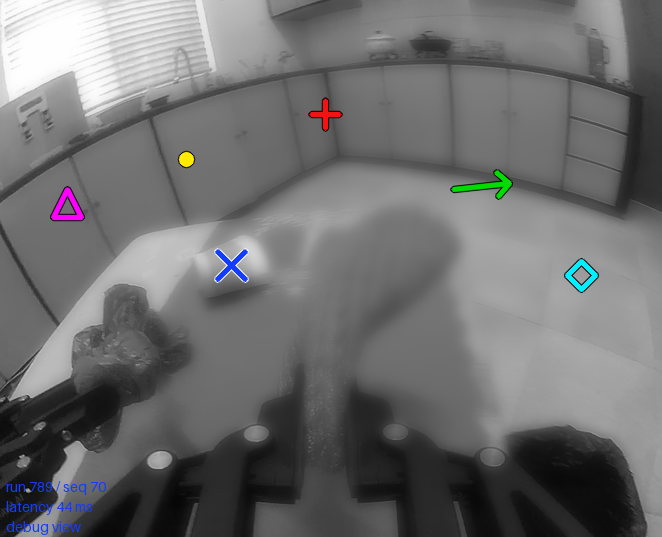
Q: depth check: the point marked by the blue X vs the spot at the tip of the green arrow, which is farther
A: The spot at the tip of the green arrow is the farther one.
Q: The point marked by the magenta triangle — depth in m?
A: Maybe 1.02 meters.
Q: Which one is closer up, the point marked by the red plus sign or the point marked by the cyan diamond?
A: It's the point marked by the cyan diamond.
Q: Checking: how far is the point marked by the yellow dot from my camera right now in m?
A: Depth: 1.46 meters.
